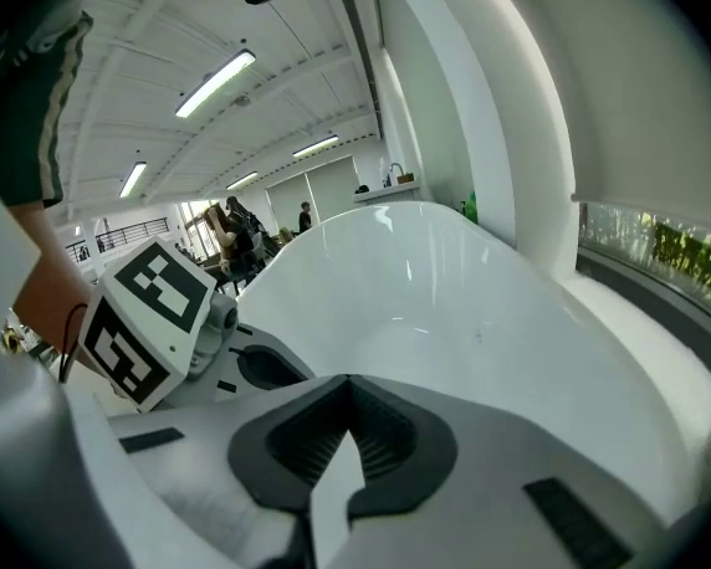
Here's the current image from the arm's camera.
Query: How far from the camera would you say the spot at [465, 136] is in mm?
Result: 394
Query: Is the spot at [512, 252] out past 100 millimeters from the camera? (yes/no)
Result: yes
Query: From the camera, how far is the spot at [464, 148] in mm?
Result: 732
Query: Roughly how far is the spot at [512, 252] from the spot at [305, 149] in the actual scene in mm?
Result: 4505
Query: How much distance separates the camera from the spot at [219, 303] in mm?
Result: 117
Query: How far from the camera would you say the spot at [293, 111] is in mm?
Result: 2412
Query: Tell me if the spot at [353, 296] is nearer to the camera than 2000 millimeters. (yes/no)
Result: yes
